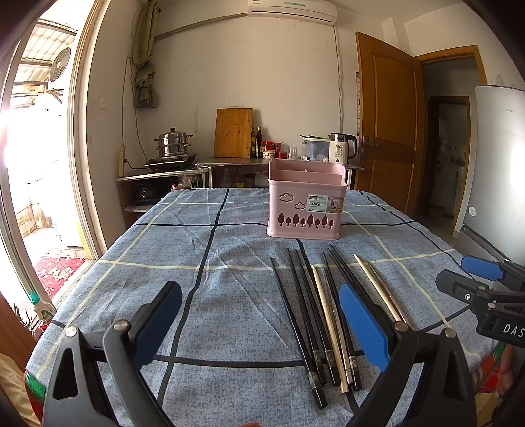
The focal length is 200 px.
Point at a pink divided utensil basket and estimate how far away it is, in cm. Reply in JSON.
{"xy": [307, 191], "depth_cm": 35.0}
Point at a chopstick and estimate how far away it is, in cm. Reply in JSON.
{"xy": [314, 381], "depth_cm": 13.3}
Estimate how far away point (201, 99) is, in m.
1.459
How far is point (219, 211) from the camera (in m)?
0.491
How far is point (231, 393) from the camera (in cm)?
12.5
